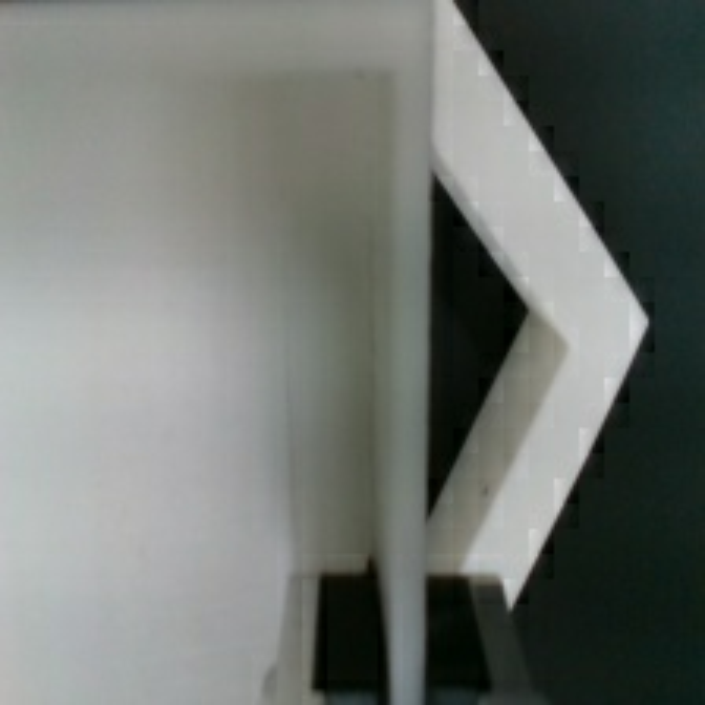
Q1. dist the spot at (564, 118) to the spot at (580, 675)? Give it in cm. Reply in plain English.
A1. Around 13.1 cm.

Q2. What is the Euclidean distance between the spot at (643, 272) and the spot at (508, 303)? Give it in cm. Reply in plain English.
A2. About 5.3 cm apart.

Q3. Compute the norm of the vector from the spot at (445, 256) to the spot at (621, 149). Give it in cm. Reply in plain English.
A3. Roughly 6.8 cm in a straight line.

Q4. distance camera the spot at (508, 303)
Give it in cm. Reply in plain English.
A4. Around 18.6 cm.

